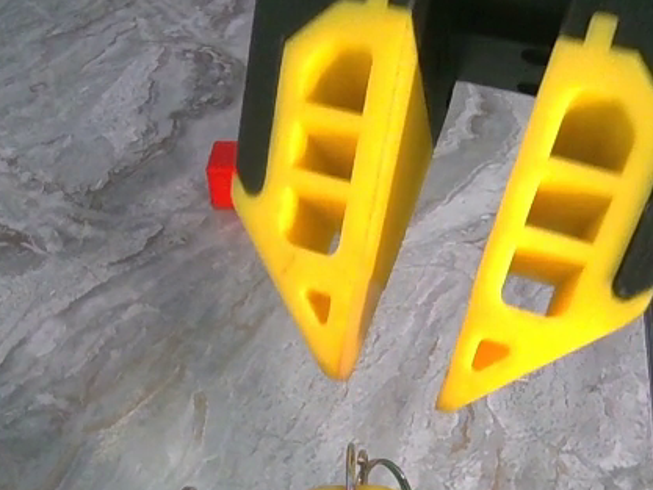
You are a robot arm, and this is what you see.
In this image, the depth of pixel [154, 121] is roughly 44.7 cm.
The distance from the camera to pixel [55, 61] is 51.3 cm.
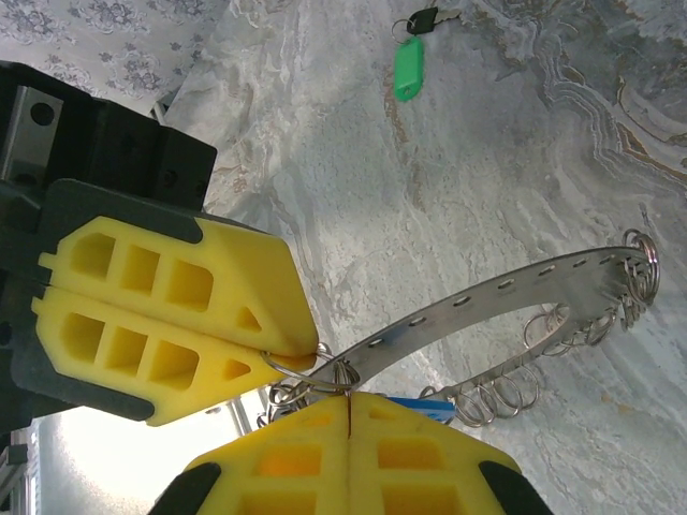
In this image, the depth of pixel [106, 305] is roughly 9.8 cm.
The distance from the camera to pixel [511, 174] is 23.2 cm.
